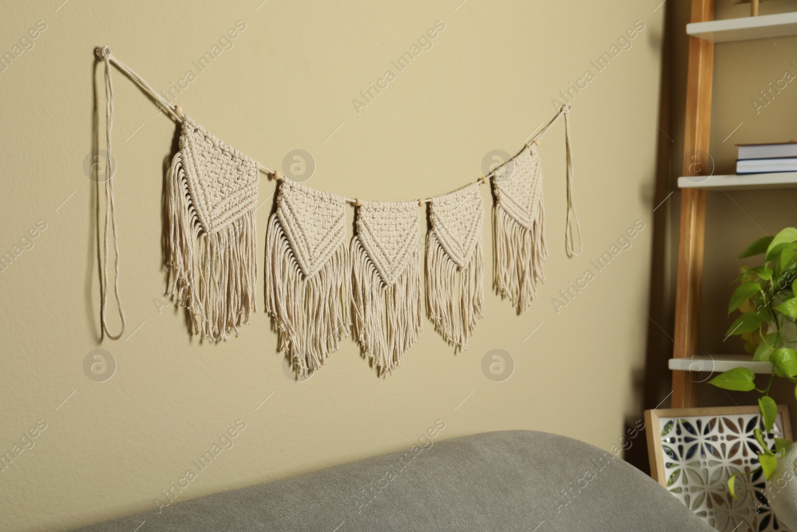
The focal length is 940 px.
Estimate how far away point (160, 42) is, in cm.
163.3
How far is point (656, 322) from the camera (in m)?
2.956
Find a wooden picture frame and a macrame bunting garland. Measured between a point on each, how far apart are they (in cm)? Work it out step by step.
Wooden picture frame: at (694, 412), depth ≈ 260.0 cm
Macrame bunting garland: at (328, 258), depth ≈ 186.6 cm
Gap in the image plane ≈ 104.8 cm
Depth gap = 260.0 - 186.6 = 73.4 cm
Total distance = √(gap in the image plane² + depth gap²) = √(104.8² + 73.4²) = 127.9 cm
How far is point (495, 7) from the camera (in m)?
2.265
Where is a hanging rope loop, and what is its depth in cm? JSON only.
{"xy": [111, 205], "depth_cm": 157.4}
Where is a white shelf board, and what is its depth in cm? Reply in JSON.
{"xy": [720, 364], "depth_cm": 259.2}
